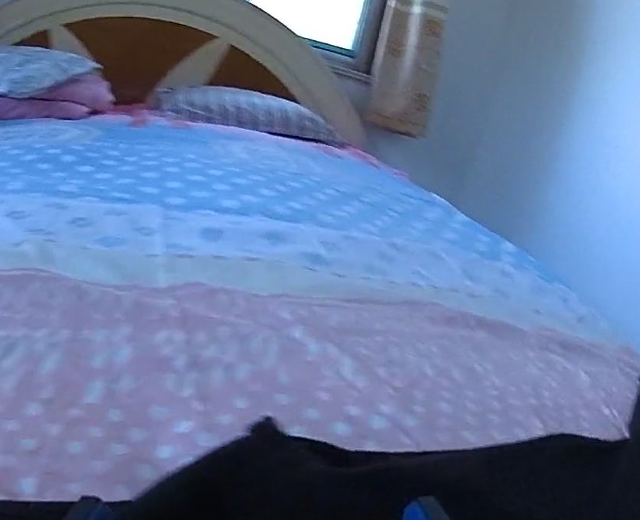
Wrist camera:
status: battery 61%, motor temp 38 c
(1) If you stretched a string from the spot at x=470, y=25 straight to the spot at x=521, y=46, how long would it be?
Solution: 26 centimeters
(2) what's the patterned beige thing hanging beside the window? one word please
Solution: curtain
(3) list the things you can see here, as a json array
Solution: ["bed", "headboard", "pillows", "quilt", "window", "curtain", "wall", "black cloth"]
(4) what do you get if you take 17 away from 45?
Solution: 45 minus 17 is 28.
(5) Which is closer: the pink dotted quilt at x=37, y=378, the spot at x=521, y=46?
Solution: the pink dotted quilt at x=37, y=378
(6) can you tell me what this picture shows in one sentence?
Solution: it shows a bedroom with a large bed covered in blue, white and pink bedding, pillows by a curved headboard, and a window with a curtain behind it.
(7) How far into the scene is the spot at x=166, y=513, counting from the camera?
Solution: 16 centimeters
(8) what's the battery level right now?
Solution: the battery is at 61%.
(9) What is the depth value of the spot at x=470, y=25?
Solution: 197 centimeters
